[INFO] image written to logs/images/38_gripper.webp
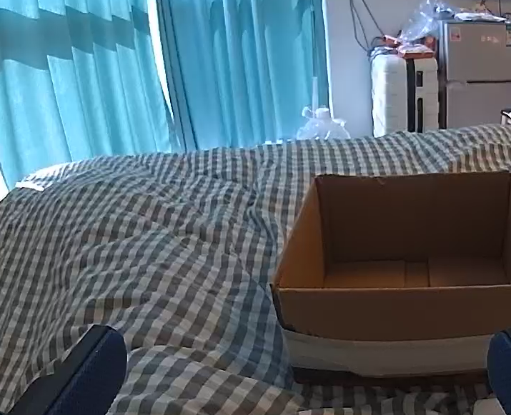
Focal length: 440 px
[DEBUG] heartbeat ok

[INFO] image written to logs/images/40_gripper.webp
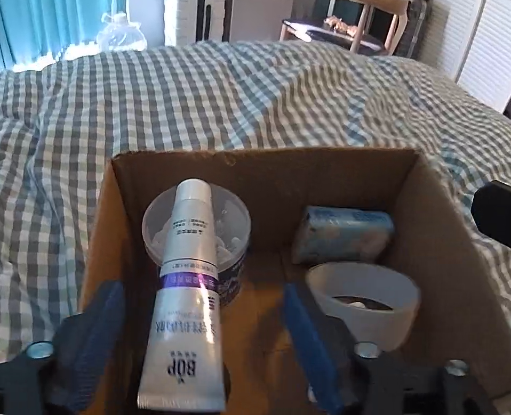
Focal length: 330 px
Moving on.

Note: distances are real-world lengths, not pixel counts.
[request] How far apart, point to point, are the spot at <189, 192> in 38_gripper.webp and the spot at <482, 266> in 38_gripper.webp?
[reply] 442 millimeters
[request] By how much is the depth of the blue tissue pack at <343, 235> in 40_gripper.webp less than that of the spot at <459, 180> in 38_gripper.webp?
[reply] 181 millimeters
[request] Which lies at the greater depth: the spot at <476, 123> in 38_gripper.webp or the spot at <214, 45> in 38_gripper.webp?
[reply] The spot at <214, 45> in 38_gripper.webp
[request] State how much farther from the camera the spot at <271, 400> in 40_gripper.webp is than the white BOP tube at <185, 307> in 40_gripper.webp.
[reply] 68 millimeters
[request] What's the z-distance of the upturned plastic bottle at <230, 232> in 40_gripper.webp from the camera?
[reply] 178 millimeters
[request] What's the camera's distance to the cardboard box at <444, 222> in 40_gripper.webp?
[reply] 198 millimeters
